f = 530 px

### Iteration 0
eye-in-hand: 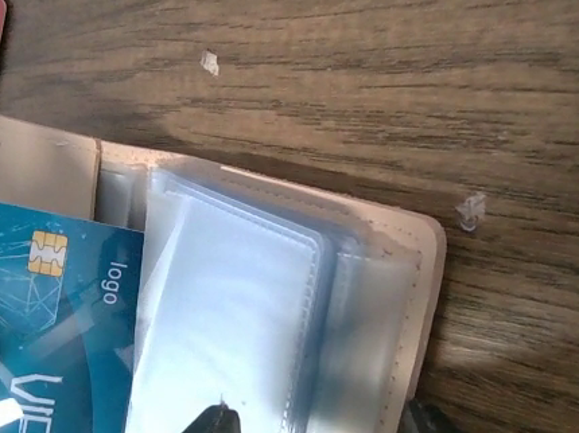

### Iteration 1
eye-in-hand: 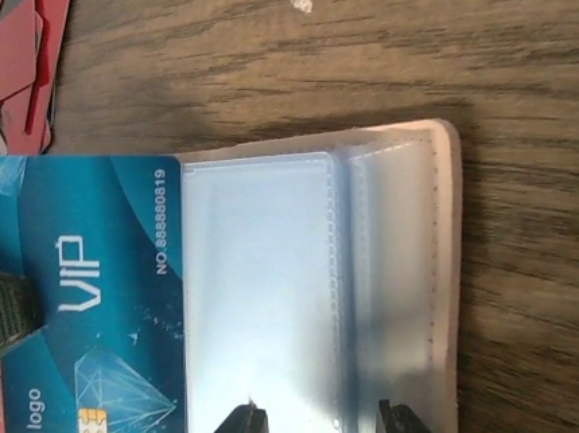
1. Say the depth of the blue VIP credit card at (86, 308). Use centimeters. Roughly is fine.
14 centimeters
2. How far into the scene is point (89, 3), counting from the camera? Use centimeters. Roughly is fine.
20 centimeters
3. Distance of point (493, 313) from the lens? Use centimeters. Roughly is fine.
9 centimeters
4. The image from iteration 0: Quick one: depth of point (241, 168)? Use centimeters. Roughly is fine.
13 centimeters
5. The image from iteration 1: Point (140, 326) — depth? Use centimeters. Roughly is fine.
14 centimeters
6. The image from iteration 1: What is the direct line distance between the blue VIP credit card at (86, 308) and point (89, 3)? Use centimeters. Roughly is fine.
12 centimeters
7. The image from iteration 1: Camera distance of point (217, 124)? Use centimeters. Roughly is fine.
14 centimeters
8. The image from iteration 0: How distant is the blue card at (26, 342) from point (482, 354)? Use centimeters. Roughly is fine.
11 centimeters
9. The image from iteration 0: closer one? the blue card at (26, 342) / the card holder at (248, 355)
the card holder
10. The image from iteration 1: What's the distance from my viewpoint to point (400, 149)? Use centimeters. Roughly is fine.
9 centimeters
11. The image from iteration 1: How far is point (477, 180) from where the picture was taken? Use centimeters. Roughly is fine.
9 centimeters
